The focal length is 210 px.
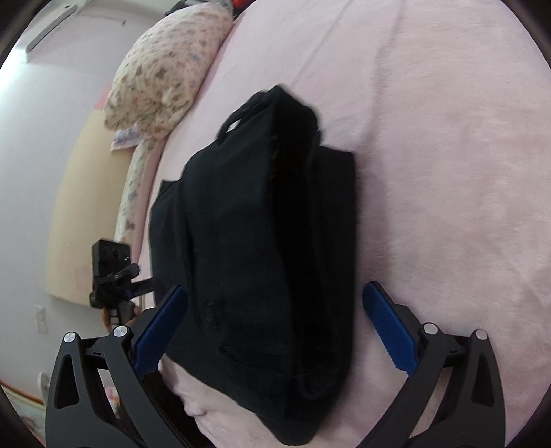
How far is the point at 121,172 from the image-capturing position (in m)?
1.007

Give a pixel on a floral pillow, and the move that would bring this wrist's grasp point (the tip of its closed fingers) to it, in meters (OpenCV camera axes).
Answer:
(165, 69), offset (-0.339, -0.515, 0.332)

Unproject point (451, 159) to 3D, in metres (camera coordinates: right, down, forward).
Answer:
(0.091, -0.034, 0.078)

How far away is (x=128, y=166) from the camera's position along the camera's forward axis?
103.4cm

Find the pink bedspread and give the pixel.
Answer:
[447,155]

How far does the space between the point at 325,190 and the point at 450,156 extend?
75 millimetres

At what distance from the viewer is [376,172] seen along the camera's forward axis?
0.114 metres

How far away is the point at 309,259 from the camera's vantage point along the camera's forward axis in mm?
103

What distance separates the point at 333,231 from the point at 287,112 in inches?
2.73

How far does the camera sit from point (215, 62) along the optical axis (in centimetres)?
57.4

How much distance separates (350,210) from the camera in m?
0.116

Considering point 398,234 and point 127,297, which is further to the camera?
point 127,297

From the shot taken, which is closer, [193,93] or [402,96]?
[402,96]

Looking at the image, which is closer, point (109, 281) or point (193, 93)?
point (109, 281)

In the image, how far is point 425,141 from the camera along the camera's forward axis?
0.299 feet

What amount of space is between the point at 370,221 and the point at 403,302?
4.8 centimetres

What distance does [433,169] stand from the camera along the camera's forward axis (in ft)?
0.283

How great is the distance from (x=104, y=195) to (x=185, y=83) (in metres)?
0.880

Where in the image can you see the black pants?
[261, 234]

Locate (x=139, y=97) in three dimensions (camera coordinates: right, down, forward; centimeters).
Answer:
(-48.1, -45.1, 54.4)
